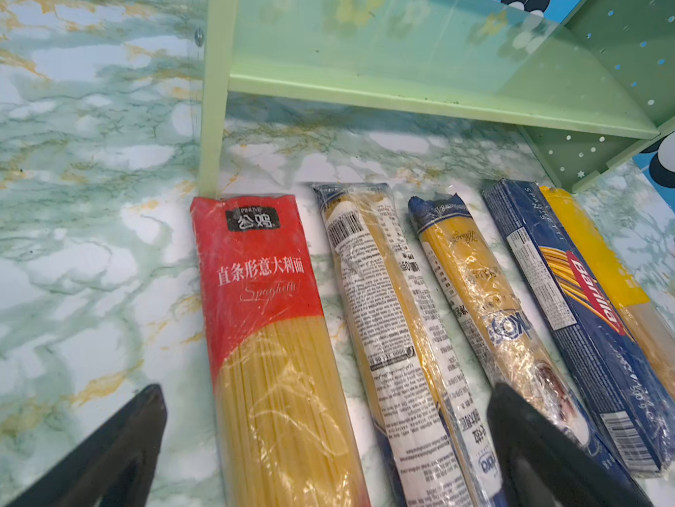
On which side, left or right, of the fingers is the Barilla box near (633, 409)? Right
Ignoring left-right and up-down, how far ahead of the fingers along the tool axis is the Barilla box? I need it in m. 0.112 m
How much do I need to move up or down, in my own frame, to center the gripper on the Barilla box? I need it in m. 0.176 m down
